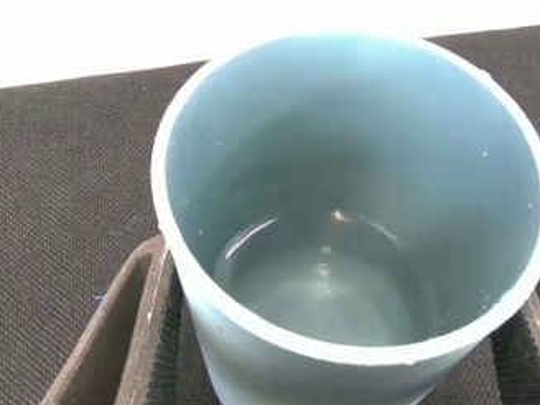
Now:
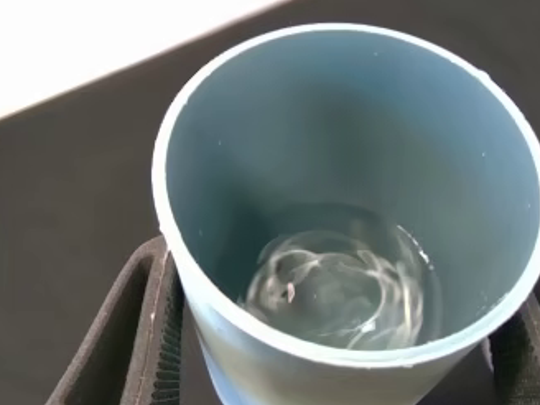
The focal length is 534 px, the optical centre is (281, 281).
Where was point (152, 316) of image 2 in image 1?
on the gripper
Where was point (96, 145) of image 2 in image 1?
out of view
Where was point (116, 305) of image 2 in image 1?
on the gripper
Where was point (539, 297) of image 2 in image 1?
on the gripper
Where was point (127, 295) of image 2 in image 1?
on the gripper
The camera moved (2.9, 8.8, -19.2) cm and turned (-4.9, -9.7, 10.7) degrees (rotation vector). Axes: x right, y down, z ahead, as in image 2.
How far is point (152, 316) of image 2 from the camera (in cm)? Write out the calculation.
Match in image 1: it moves with the camera, so can't triangulate
Estimated depth ≈ 9.7 cm
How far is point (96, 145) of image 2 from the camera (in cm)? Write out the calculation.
Match in image 1: out of view, so can't triangulate
Estimated depth ≈ 41.3 cm
